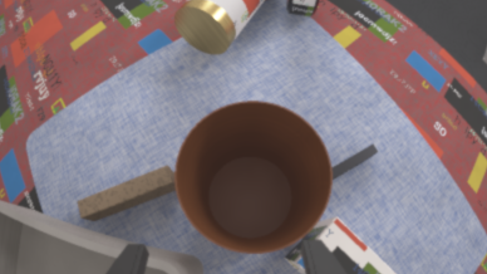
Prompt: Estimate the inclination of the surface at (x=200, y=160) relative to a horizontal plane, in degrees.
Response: 84°

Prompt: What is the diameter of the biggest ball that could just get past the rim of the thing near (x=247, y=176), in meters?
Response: 0.091 m

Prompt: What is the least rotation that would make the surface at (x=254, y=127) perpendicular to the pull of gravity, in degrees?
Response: 85°

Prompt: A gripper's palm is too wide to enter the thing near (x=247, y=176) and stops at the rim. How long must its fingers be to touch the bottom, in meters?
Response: 0.085 m

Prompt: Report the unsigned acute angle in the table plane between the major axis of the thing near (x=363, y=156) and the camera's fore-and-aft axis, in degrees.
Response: 63°

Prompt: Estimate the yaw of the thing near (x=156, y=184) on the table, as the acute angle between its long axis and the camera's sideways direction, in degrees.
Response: 23°

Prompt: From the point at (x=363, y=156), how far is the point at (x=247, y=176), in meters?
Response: 0.109 m

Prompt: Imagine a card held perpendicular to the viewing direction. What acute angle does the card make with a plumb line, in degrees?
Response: 68°

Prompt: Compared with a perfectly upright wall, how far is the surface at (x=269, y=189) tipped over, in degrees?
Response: 90°

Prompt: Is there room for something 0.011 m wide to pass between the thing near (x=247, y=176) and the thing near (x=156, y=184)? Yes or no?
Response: yes

